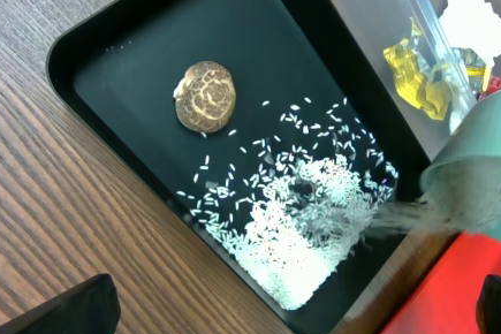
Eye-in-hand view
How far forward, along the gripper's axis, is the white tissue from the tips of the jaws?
30.7 centimeters
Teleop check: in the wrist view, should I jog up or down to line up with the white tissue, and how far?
Up by 2.9 centimeters
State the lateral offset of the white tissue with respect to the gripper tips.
Right by 16.9 centimeters
